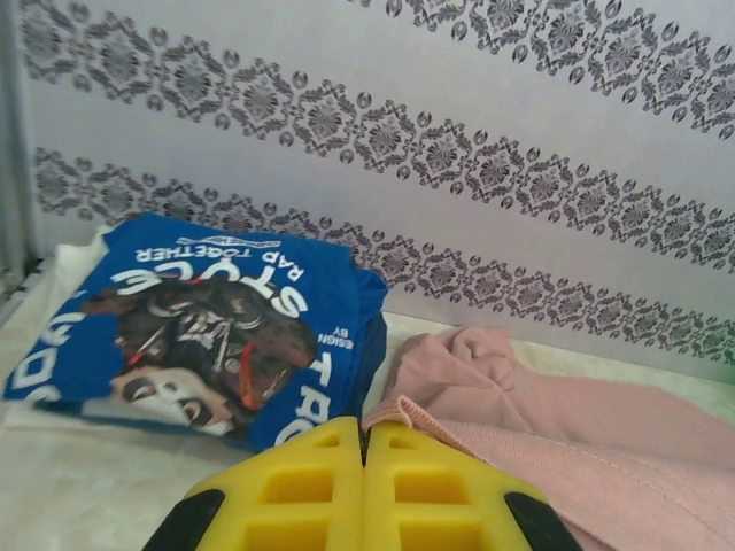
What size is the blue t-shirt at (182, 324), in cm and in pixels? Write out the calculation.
Physical size ≈ 26.5 cm
Opposite edges: (67, 301), (379, 363)
Size in the image = √((379 − 67)² + (363 − 301)²) = 318 px
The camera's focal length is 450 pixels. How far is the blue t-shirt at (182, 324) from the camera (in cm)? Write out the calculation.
Distance = focal length × physical size ÷ size in the image = 450 × 26.5 ÷ 318 = 37.5 cm
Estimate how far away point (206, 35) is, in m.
0.372
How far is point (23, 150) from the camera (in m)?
0.411
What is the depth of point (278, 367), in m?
0.343
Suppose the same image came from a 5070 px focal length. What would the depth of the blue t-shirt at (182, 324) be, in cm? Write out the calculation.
Distance = focal length × physical size ÷ size in the image = 5070 × 26.5 ÷ 318 = 422.5 cm
